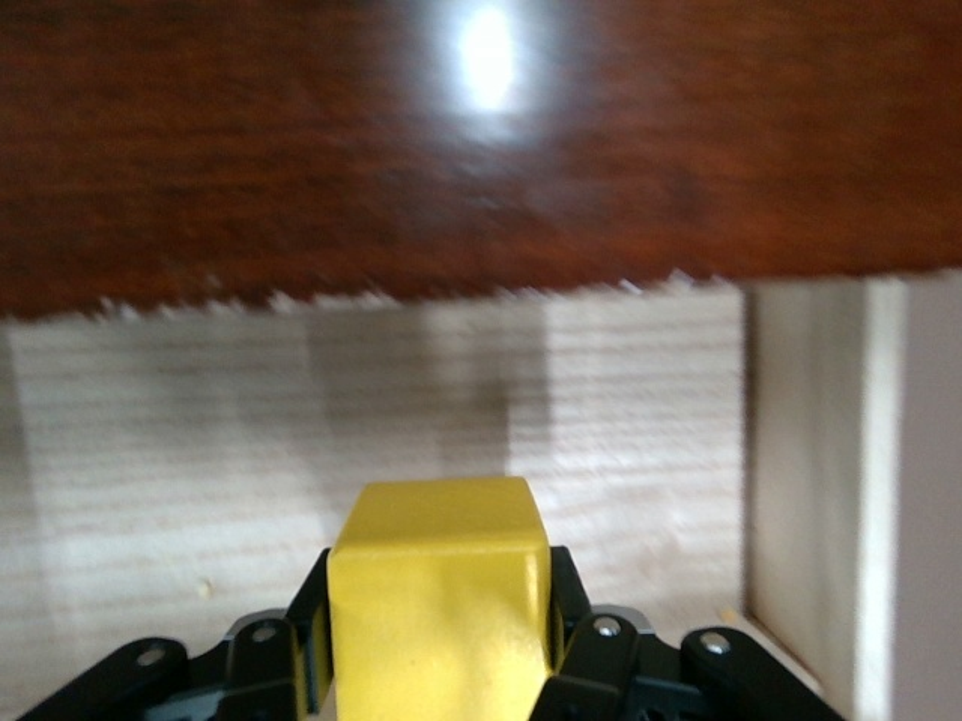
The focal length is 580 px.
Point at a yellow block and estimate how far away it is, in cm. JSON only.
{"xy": [439, 564], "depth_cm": 12.7}
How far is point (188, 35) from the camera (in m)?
0.092
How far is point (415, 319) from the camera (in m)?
0.185
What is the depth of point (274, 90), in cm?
9.3
